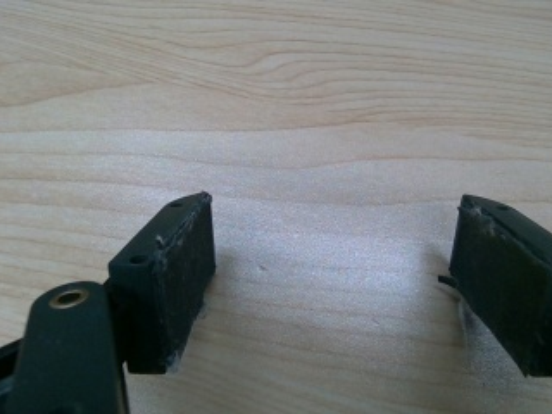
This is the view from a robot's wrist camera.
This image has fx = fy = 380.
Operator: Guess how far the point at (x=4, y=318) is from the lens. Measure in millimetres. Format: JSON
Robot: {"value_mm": 103}
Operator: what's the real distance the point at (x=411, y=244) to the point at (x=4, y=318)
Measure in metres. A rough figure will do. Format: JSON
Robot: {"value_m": 0.11}
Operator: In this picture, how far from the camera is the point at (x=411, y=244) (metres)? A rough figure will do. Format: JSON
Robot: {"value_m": 0.11}
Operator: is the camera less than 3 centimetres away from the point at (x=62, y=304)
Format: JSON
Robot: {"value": false}
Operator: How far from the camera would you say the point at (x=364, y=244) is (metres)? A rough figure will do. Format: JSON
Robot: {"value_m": 0.11}
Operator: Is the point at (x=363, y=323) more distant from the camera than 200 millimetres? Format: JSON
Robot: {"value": false}
